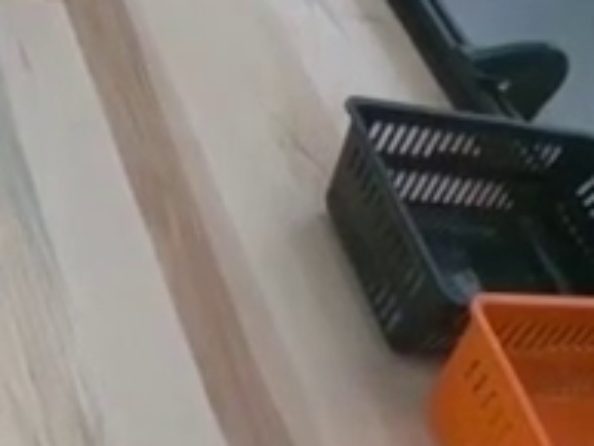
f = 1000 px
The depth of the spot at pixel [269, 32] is 55.9 cm.
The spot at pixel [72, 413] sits 33.1 cm from the camera.
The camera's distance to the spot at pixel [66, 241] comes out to 38.5 cm.
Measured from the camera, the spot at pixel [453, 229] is 51.3 cm away.
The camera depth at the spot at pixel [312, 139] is 50.8 cm.
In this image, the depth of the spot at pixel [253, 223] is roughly 44.6 cm.
